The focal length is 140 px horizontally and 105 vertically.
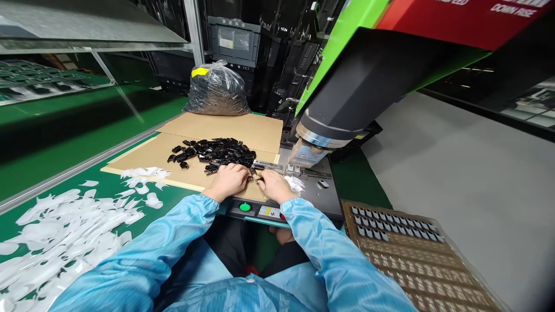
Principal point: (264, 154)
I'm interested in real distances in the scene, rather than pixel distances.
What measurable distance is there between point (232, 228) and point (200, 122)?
2.257 ft

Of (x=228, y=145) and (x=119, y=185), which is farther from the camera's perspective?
(x=228, y=145)

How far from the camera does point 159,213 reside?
382 millimetres

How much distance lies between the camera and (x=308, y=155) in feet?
1.405

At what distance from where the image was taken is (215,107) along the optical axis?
77.3cm

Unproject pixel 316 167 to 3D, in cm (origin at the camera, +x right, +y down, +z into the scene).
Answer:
(24.9, 8.4, 66.9)

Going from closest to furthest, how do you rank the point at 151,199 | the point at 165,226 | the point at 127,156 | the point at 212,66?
the point at 165,226, the point at 151,199, the point at 127,156, the point at 212,66

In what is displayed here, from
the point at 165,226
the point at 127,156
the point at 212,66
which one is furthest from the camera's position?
the point at 212,66

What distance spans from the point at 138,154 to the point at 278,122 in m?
0.754

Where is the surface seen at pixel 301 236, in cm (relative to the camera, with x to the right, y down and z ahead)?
(8.9, 26.7, 34.0)

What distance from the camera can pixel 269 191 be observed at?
1.387ft

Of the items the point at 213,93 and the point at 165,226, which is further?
the point at 213,93

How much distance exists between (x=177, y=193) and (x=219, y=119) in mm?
590

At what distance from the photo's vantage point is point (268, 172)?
47.9 centimetres

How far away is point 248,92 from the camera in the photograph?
4.384 ft

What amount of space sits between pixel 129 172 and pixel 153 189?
0.129 metres

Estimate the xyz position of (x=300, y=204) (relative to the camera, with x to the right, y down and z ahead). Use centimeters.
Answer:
(9.8, 17.8, 37.6)

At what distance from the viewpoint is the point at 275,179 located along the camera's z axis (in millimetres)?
442

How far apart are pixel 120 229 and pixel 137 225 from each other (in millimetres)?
29

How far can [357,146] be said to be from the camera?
1.796 m

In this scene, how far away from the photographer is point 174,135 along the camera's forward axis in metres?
0.640

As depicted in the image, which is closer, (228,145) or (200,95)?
(228,145)

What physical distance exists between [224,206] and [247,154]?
0.897ft
